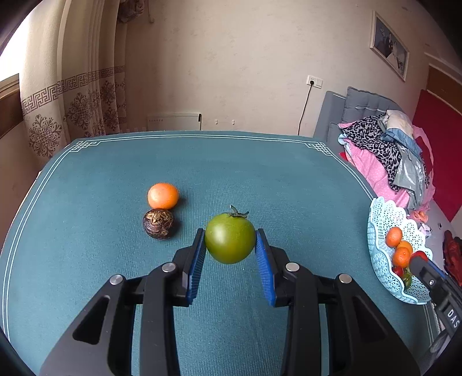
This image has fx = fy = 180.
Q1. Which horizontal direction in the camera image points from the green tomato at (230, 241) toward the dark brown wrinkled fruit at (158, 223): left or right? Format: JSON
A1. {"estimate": "left"}

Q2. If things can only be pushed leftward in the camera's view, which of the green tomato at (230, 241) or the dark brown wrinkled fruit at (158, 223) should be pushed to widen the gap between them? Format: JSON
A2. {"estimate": "the dark brown wrinkled fruit"}

